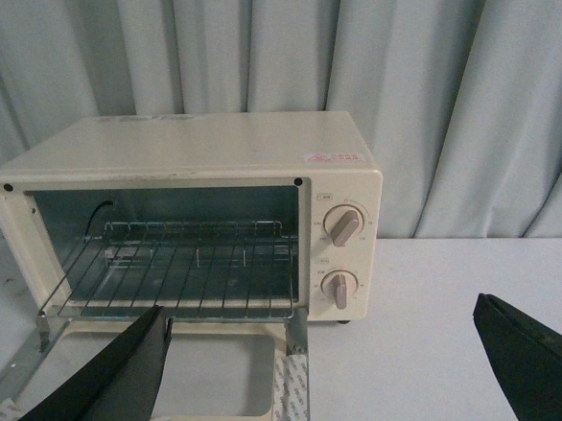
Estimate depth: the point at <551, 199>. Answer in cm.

53.5 centimetres.

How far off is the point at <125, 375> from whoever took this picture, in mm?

75 millimetres.

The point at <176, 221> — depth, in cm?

54.1 centimetres.

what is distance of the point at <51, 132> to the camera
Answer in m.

0.494 metres.

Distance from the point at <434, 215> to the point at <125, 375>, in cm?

54.8 centimetres.

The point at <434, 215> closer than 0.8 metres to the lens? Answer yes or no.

Yes.

